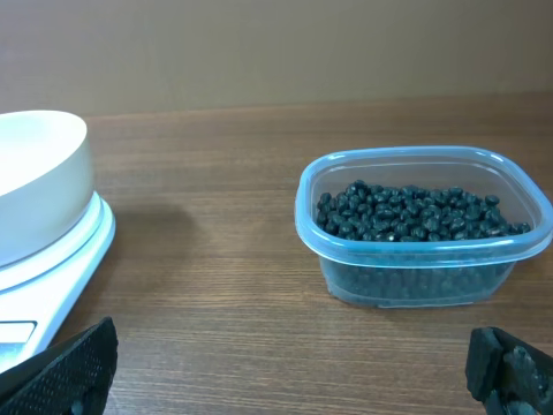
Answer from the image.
### hey which is further back, the surface at (517, 226) or the surface at (230, 274)
surface at (230, 274)

### Which of the two, the surface at (255, 386) or the surface at (535, 281), is further from the camera?
surface at (535, 281)

### Which object lies further away from the lens, the surface at (230, 289) or the surface at (9, 167)?
surface at (9, 167)

### From this vantage point, how far off is the surface at (46, 318) in cm?
26.2

### Q: distance between the surface at (255, 386) and the surface at (9, 167) in cm?
30.7

### What is the Euclidean distance between the surface at (230, 274) and the surface at (230, 289) in cm?
1.6

### Estimate the true distance between the surface at (517, 226) and the surface at (46, 318). Answer in cm.
32.5

